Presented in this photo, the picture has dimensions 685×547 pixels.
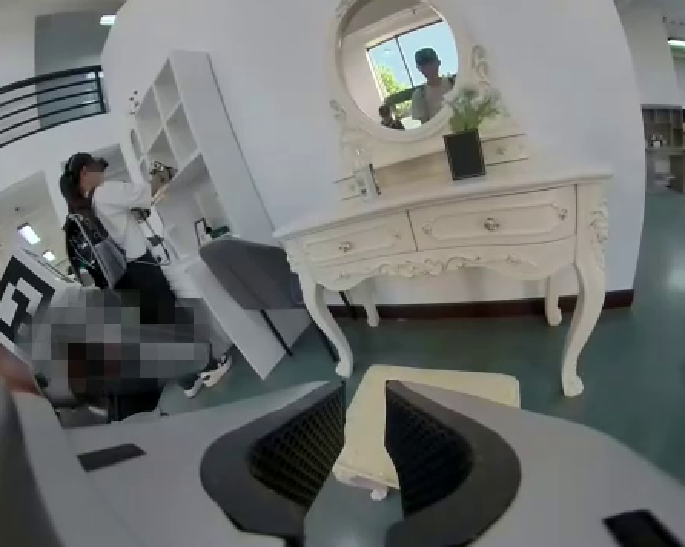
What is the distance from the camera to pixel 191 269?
1001 mm

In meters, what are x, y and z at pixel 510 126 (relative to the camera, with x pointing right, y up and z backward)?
(0.492, 0.439, -0.508)

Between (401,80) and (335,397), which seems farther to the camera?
(401,80)

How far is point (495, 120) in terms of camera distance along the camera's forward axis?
1.702ft

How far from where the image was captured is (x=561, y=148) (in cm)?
53.5

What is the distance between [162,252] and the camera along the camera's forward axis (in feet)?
6.47

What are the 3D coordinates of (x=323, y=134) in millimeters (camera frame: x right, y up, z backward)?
(-98, 624, -950)

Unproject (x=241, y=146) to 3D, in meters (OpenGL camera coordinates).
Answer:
(-0.604, 0.730, -1.215)

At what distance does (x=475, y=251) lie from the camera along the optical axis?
511 millimetres

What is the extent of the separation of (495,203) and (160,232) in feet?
8.63

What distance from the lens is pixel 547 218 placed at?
0.38 m

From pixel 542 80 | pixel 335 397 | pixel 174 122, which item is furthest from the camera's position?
pixel 174 122

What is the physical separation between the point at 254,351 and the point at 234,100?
1.41 metres

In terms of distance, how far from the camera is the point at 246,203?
50.36 inches

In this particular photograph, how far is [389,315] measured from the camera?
134.3cm

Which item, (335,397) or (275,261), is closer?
(335,397)

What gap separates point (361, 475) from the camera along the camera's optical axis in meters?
0.35

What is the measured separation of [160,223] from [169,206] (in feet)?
1.68

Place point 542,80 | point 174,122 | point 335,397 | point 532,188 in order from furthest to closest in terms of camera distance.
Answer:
point 174,122, point 542,80, point 532,188, point 335,397

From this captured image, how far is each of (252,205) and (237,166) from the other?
0.788 ft

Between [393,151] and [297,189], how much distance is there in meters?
0.56

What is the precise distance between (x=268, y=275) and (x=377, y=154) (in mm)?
654
